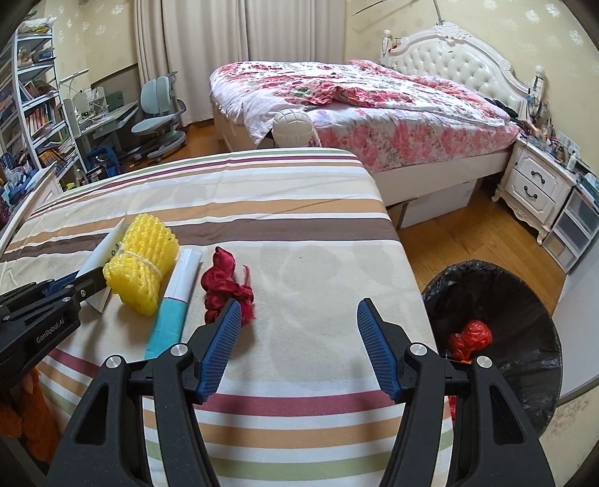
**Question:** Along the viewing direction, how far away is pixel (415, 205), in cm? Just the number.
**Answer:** 101.5

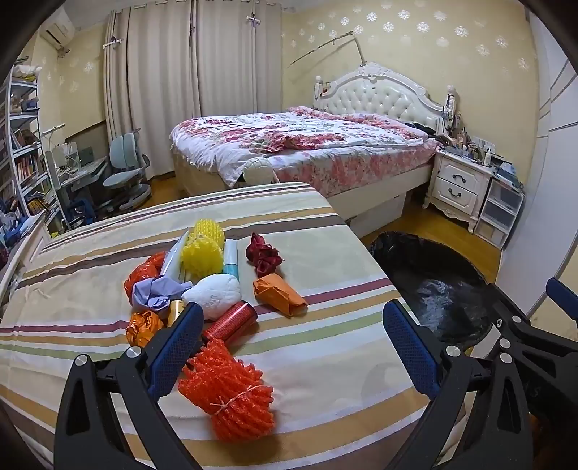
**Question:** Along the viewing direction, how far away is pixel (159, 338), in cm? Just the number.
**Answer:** 7.4

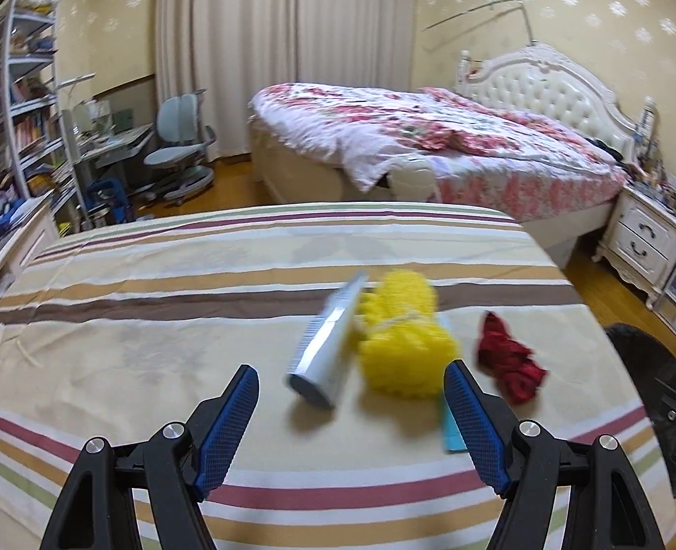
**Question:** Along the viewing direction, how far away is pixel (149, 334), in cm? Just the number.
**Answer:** 20.1

